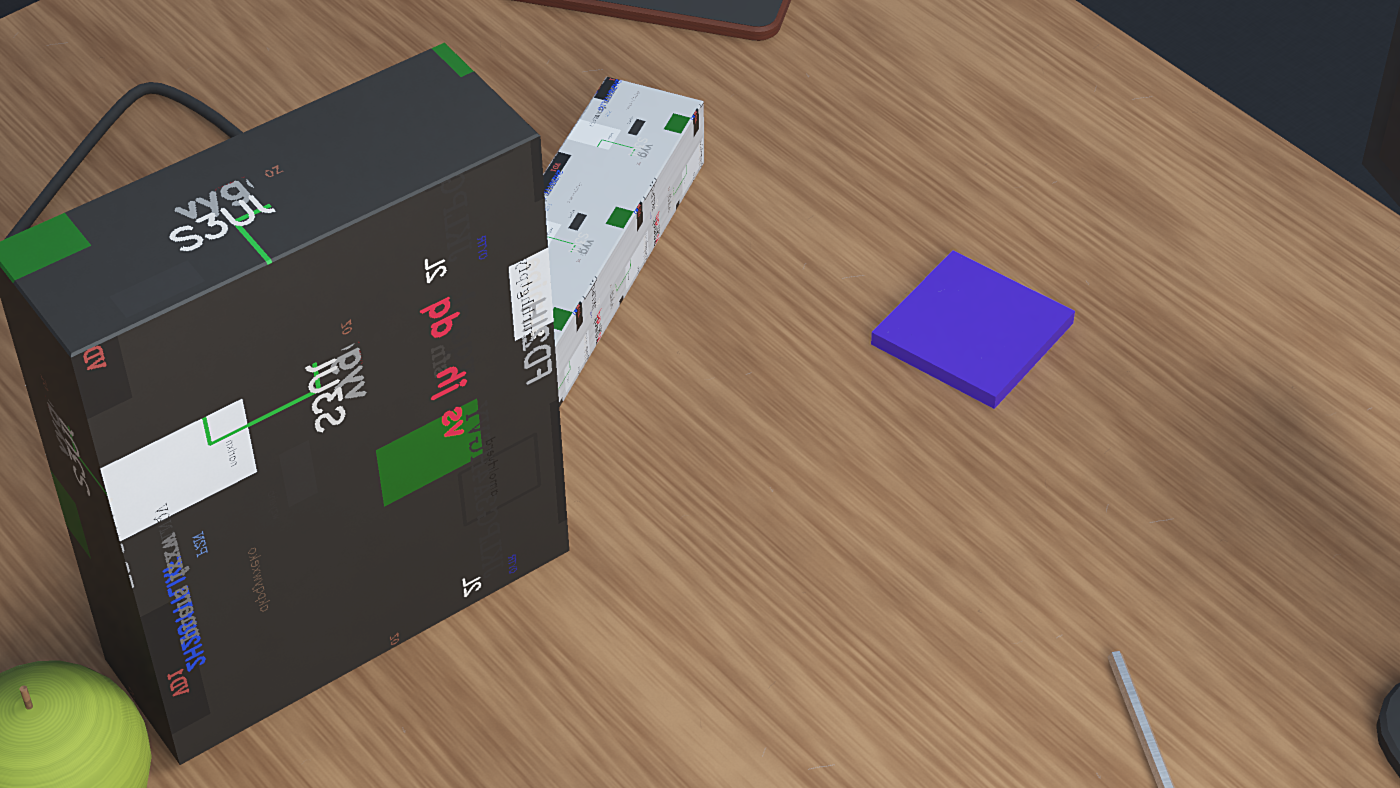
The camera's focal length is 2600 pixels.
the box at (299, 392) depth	849 millimetres
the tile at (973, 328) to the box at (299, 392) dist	329 millimetres
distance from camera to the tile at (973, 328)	1069 millimetres
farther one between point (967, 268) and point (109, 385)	point (967, 268)
